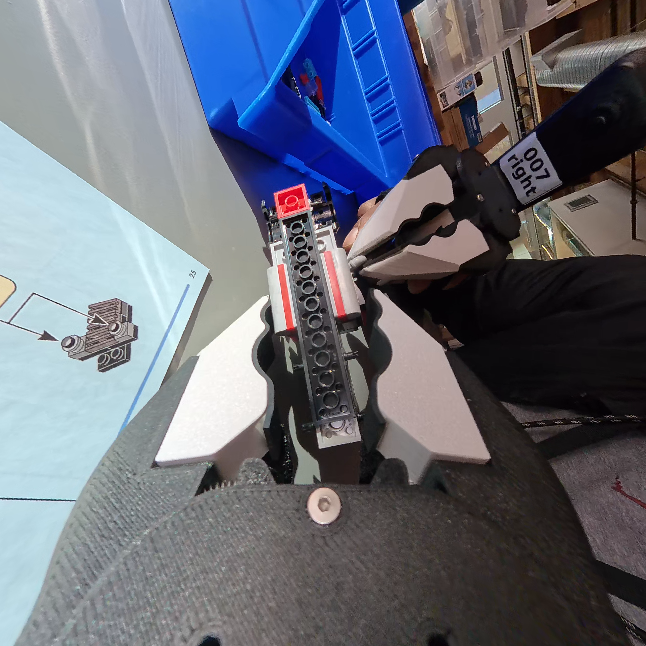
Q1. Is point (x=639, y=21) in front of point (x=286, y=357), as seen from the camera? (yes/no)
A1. no

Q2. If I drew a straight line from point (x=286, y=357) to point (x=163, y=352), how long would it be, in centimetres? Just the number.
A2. 7.2

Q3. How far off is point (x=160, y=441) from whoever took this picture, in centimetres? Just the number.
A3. 6.5

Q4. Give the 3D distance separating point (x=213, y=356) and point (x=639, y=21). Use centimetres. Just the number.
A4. 603.9

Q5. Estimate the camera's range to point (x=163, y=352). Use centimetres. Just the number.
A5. 10.6

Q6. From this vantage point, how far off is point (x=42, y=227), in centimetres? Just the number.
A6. 8.6

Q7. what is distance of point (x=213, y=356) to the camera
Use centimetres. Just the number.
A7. 9.1

